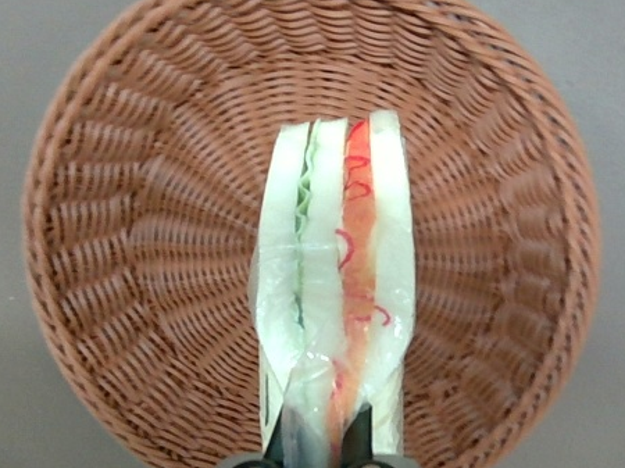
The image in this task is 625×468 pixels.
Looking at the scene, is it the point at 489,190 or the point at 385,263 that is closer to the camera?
the point at 385,263

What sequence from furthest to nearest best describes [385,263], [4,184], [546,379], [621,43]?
[4,184]
[621,43]
[546,379]
[385,263]

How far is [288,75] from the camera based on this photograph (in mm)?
300

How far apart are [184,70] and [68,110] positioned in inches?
2.37

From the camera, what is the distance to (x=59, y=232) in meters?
0.298

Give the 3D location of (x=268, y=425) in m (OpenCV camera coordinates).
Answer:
(-0.012, 0.054, 0.151)

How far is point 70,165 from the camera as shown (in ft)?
0.958

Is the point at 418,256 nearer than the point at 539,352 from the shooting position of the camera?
No

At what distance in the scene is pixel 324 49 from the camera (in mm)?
295

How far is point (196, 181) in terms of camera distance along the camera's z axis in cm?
31.6

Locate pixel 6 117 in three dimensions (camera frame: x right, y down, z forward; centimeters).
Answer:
(-18.1, -6.9, 34.3)

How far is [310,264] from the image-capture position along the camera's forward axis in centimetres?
16.8

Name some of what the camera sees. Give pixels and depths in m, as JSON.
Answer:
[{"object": "sandwich", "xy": [335, 278], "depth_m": 0.164}, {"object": "round reddish-brown wicker basket", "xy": [129, 195], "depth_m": 0.324}]

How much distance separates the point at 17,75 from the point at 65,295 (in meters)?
0.136

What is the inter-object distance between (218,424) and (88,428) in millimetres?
105

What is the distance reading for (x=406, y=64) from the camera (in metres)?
0.283

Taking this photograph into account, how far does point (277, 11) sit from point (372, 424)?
208 mm

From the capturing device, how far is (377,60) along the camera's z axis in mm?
288
